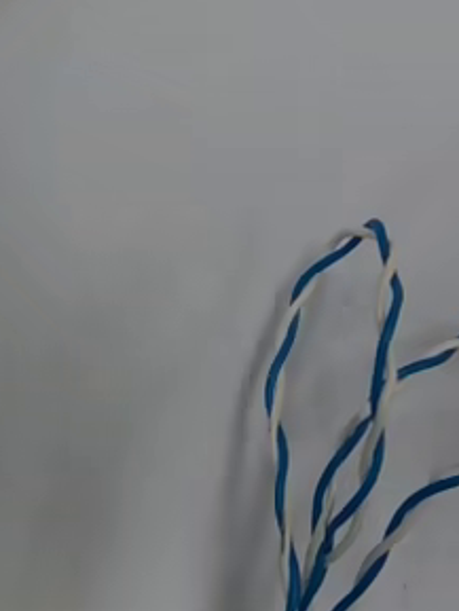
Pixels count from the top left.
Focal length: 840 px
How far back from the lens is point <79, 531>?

Close to 11.4 centimetres.

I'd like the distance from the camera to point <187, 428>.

11.2 centimetres, roughly.

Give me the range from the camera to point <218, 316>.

Close to 10.9 centimetres.

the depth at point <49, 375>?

11.1 centimetres, roughly.

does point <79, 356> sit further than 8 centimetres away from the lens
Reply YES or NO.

YES.

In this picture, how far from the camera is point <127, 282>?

About 10.8 centimetres.

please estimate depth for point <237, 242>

It's roughly 10.7 centimetres from the lens.

